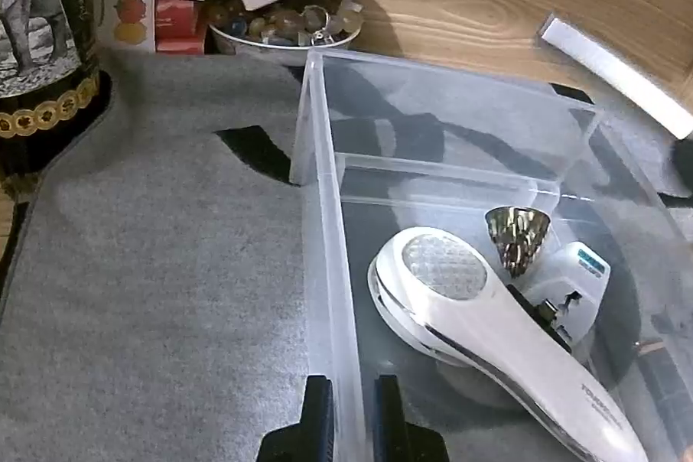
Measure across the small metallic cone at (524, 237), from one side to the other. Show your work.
Actual span ≈ 2.8 cm
Opposite edges: (511, 206), (533, 259)
Span in pixels = √((533 - 511)² + (259 - 206)²) = 57 px
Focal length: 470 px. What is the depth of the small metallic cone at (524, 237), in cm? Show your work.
Depth = focal length · actual span / span in pixels = 470 · 2.8 / 57 = 23.1 cm
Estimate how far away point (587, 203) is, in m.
0.234
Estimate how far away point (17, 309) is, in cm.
16.6
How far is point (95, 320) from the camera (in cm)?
17.4
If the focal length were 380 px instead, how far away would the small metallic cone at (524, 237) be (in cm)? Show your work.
Depth = focal length · actual span / span in pixels = 380 · 2.8 / 57 = 18.7 cm
